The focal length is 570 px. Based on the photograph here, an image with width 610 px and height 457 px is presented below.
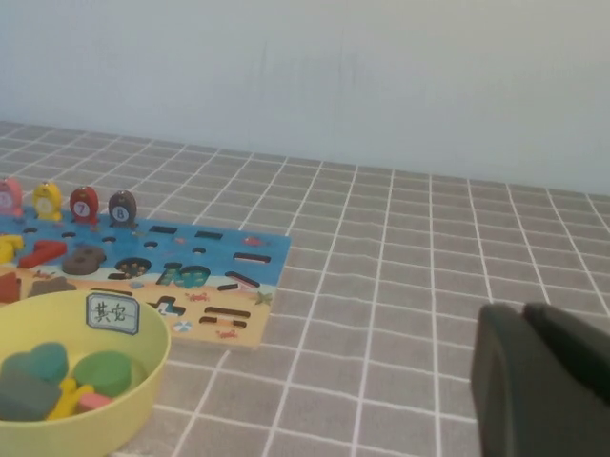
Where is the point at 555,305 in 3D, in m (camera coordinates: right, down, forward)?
(0.213, 0.058, 0.479)

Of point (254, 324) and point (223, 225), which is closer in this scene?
point (254, 324)

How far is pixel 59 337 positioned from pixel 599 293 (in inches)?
17.06

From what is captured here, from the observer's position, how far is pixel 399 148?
29.69 inches

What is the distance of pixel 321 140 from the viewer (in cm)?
77.2

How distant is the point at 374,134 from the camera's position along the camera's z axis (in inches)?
29.67

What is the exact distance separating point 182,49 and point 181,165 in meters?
0.156

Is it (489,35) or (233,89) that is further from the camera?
(233,89)

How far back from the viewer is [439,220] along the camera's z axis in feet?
2.047

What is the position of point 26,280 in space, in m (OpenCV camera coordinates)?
(-0.214, 0.036, 0.459)

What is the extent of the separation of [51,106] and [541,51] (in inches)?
25.86

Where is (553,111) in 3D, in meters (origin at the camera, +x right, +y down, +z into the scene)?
(0.308, -0.149, 0.699)

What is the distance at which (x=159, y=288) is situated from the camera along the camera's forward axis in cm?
46.4

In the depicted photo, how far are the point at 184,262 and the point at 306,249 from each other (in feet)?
0.380

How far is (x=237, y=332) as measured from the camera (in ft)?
1.372

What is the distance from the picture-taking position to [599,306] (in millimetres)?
483

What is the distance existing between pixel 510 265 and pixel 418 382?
20.7cm

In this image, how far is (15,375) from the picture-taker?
319 mm

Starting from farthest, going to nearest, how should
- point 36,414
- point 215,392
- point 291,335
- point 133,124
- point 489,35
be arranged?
point 133,124
point 489,35
point 291,335
point 215,392
point 36,414

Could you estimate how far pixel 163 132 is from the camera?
0.817m

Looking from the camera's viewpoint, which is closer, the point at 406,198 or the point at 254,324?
the point at 254,324

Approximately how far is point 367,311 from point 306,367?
87mm

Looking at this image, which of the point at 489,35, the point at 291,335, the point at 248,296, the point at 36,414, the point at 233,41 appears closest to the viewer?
the point at 36,414
